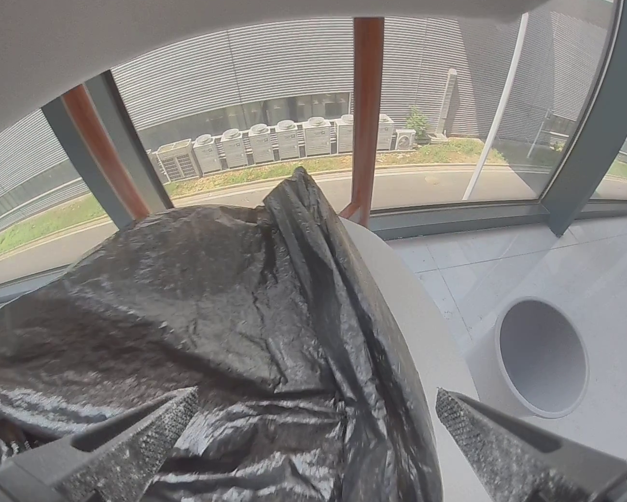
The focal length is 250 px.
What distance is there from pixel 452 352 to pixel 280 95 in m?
0.591

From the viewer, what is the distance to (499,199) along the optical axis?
0.859 m

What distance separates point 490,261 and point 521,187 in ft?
1.247

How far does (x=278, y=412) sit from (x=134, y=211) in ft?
1.089

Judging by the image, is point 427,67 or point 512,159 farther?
point 512,159

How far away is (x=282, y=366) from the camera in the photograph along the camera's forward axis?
14.3 centimetres

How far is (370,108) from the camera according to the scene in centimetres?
22.9

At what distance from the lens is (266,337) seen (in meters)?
0.154

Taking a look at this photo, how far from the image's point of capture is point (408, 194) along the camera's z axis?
79.3 centimetres

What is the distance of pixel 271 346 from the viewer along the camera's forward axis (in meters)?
0.151

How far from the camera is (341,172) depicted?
2.301ft

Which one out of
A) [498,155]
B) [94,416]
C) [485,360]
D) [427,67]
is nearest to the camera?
[94,416]

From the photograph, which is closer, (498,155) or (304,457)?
(304,457)

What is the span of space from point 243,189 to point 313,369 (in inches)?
24.87

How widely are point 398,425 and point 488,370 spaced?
37.6cm

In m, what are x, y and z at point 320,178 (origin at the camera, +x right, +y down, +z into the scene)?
(0.019, -0.208, 0.708)

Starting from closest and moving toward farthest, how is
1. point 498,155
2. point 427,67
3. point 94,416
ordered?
point 94,416
point 427,67
point 498,155

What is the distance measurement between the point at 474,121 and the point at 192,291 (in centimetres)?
82.8

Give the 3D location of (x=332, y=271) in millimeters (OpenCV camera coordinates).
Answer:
(13, 14, 167)

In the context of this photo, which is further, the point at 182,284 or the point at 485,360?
the point at 485,360

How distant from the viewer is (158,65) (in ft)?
1.366

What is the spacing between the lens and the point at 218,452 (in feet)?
0.341

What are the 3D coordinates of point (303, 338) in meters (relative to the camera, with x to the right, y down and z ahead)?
(-0.007, 0.058, 0.161)
